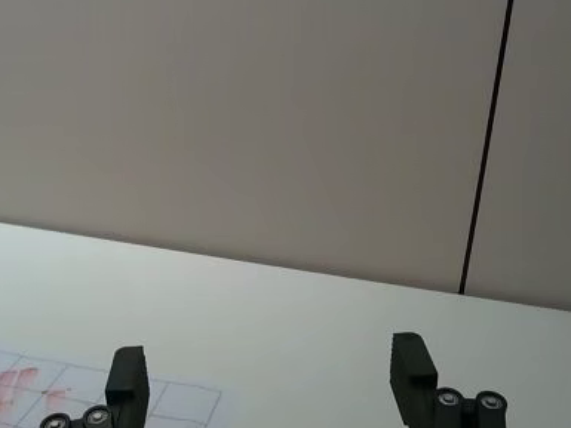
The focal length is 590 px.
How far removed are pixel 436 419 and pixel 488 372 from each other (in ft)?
1.07

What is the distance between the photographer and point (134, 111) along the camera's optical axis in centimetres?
54.8

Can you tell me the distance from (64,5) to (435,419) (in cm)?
50.9

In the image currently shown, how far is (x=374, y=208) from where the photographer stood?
0.54 meters

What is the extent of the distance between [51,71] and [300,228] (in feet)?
0.93

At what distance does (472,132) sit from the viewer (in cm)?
48.9

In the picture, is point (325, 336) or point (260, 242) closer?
point (325, 336)

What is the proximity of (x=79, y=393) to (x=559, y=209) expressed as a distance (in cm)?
40.6

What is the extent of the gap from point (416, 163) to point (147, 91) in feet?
0.83

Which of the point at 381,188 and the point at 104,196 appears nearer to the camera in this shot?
the point at 381,188

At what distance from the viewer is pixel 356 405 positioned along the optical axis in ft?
1.33

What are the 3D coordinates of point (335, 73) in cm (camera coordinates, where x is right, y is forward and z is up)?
(4.2, 49.4, 11.9)

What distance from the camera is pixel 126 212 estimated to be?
0.59 metres

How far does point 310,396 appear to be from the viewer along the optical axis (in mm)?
414

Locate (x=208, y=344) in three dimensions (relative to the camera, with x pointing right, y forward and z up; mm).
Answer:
(-61, 458, -103)

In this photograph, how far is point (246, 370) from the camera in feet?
1.42

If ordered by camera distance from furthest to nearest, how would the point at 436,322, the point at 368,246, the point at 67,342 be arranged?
the point at 368,246
the point at 436,322
the point at 67,342

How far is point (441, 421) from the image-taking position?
14.3 cm

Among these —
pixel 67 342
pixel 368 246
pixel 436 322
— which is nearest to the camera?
pixel 67 342

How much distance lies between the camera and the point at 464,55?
46.7 centimetres

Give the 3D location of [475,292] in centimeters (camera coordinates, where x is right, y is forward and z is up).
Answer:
(17.3, 54.3, -7.2)

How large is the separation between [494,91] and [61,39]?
1.273ft

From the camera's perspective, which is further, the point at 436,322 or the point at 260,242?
the point at 260,242
